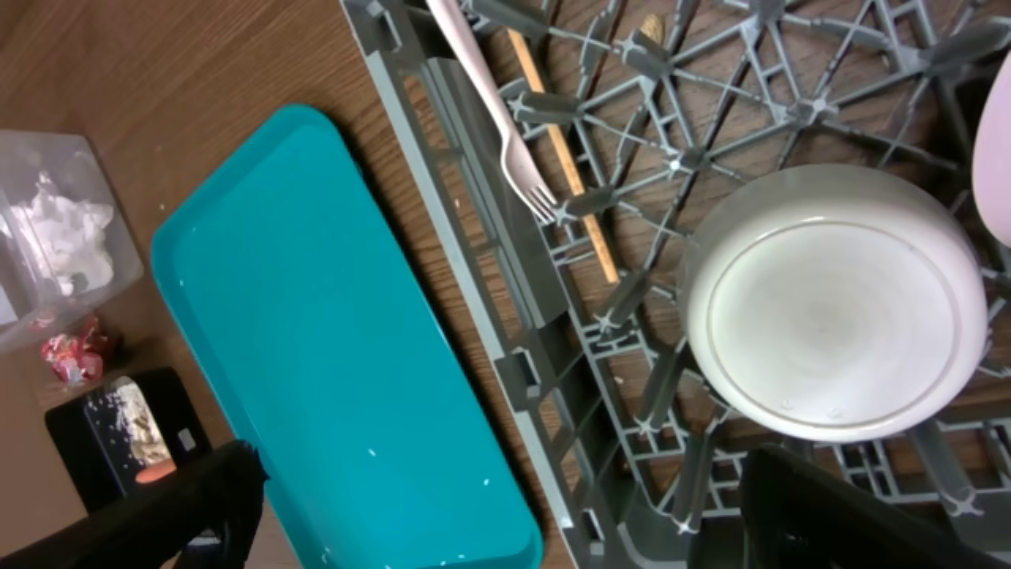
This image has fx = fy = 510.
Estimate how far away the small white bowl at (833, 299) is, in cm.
19.9
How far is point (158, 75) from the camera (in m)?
0.469
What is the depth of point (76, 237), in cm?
55.3
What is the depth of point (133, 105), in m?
0.495
